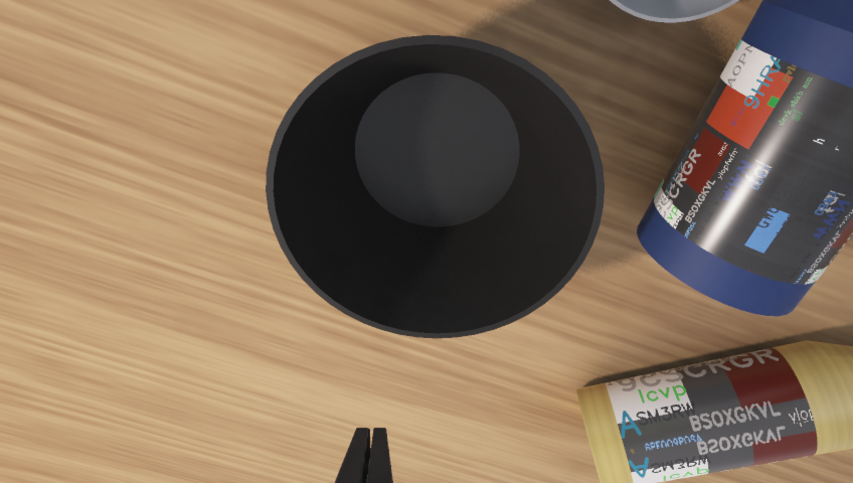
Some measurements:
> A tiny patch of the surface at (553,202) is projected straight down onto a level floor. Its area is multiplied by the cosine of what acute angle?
65 degrees
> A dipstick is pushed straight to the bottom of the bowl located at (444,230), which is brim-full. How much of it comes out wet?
1.9 inches
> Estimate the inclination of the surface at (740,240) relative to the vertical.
61 degrees
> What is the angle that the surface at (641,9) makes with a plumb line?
12 degrees
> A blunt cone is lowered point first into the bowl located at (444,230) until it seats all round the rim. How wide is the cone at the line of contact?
4.5 inches
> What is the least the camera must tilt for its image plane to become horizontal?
31 degrees
